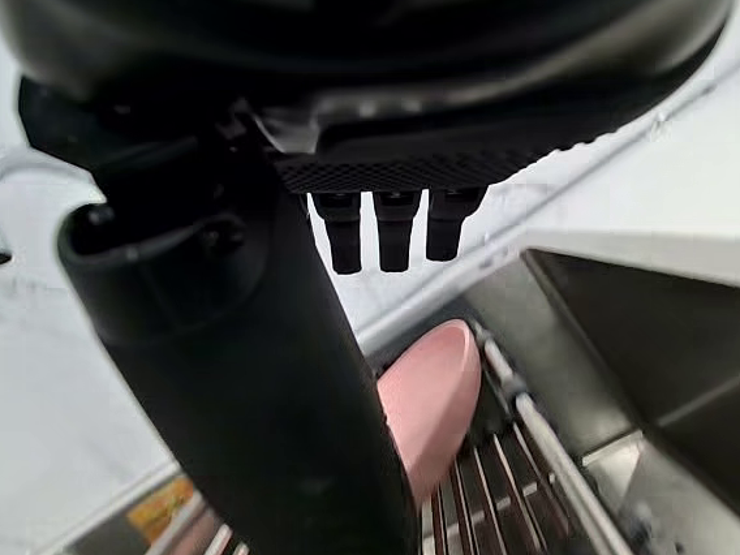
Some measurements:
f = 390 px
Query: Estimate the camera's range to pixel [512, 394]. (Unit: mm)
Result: 203 millimeters
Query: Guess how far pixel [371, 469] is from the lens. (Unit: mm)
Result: 73 millimeters
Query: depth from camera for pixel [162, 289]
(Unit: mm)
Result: 50 millimeters
